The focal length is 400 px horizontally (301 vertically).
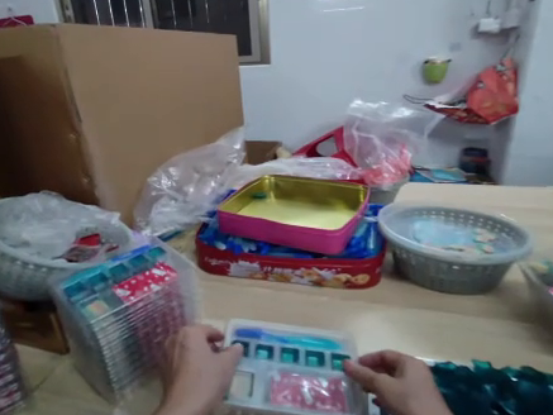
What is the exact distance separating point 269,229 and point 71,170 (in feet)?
1.286

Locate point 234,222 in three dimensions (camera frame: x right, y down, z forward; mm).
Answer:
(-81, 34, 749)

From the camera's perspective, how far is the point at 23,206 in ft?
1.668

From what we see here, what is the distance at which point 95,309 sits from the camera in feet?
1.462

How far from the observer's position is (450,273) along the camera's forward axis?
702 millimetres

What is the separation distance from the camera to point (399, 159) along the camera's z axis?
38.45 inches

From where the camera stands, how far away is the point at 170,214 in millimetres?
808

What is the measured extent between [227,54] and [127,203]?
0.634 metres

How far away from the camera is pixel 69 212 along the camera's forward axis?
564 millimetres

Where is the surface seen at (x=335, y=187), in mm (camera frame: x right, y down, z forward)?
(118, -59, 837)

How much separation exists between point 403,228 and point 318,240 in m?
0.198

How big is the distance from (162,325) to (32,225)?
243 mm

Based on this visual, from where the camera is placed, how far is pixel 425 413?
1.286ft

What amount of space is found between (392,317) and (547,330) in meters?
0.207

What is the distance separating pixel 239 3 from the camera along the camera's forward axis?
1.987 metres

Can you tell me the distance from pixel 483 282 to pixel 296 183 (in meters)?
0.421

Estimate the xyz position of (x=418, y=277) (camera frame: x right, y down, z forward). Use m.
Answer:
(0.236, 0.150, 0.752)

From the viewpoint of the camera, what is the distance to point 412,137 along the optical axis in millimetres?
1031
